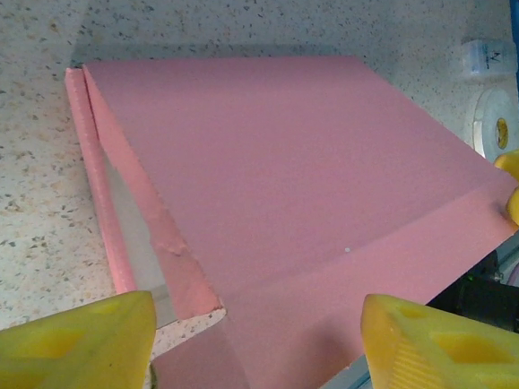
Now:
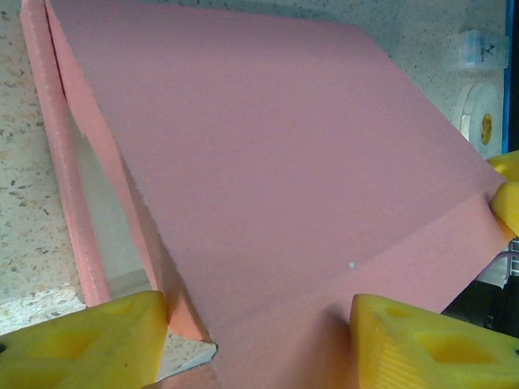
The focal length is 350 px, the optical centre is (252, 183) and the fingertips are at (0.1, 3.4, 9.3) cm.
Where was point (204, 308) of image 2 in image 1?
[215, 281]
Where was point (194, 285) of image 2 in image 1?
[207, 264]
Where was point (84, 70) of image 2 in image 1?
[115, 114]
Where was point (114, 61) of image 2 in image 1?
[138, 105]
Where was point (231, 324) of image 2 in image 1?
[240, 294]
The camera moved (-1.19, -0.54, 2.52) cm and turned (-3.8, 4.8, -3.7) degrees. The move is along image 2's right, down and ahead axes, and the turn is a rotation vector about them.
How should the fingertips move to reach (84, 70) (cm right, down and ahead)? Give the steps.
Same point in image 1: (115, 114)
Lens distortion: small
Corrected for the turn = (115, 114) rotated by (3.8, -4.8, 3.7) degrees = (83, 76)
Disparity in y = 76 − 70 = 6 px, too small to triangulate
Depth by eye ≈ 10.8 cm
Right of the camera = (x − centre x) × depth / focal length = (84 − 252) × 10.8 / 350 = -5.2 cm
Down from the camera = (y − centre y) × depth / focal length = (70 − 183) × 10.8 / 350 = -3.5 cm
From the fingertips = (right, down, depth) − fingertips = (-5.2, -3.5, 10.8) − (0.1, 3.4, 9.3) = (-5.3, -6.9, 1.5) cm
Between the fingers? no
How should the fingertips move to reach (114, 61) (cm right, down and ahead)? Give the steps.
Same point in image 1: (138, 105)
Lens distortion: small
Corrected for the turn = (138, 105) rotated by (3.8, -4.8, 3.7) degrees = (109, 69)
Disparity in y = 69 − 61 = 8 px, too small to triangulate
Depth by eye ≈ 11.5 cm
Right of the camera = (x − centre x) × depth / focal length = (114 − 252) × 11.5 / 350 = -4.5 cm
Down from the camera = (y − centre y) × depth / focal length = (61 − 183) × 11.5 / 350 = -4.0 cm
From the fingertips = (right, down, depth) − fingertips = (-4.5, -4.0, 11.5) − (0.1, 3.4, 9.3) = (-4.6, -7.4, 2.2) cm
Between the fingers? no
